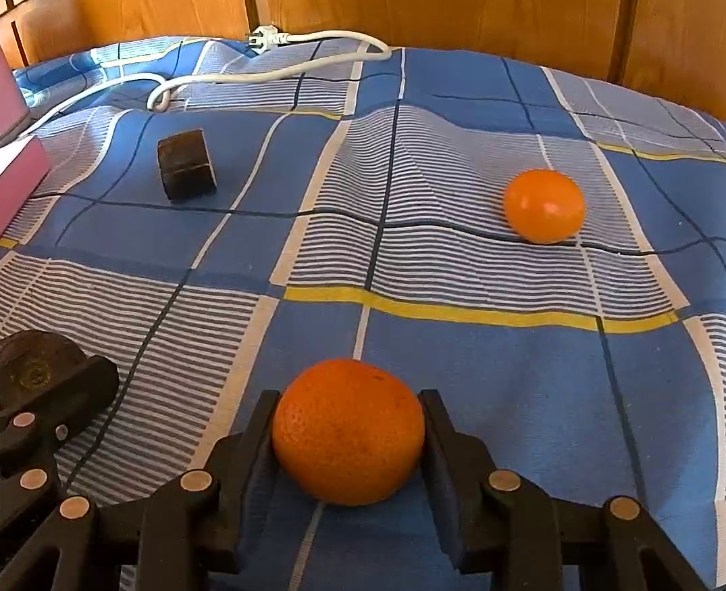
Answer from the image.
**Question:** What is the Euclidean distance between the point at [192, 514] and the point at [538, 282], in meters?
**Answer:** Somewhere around 0.147 m.

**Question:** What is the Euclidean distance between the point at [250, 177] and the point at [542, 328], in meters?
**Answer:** Somewhere around 0.164 m.

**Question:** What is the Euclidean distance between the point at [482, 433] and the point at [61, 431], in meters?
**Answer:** Somewhere around 0.127 m.

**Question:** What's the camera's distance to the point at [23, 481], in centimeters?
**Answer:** Somewhere near 6.0 cm.

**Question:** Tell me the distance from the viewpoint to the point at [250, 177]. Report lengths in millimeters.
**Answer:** The point at [250, 177] sits about 213 mm away.

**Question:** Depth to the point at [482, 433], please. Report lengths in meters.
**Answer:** Roughly 0.117 m from the viewpoint.

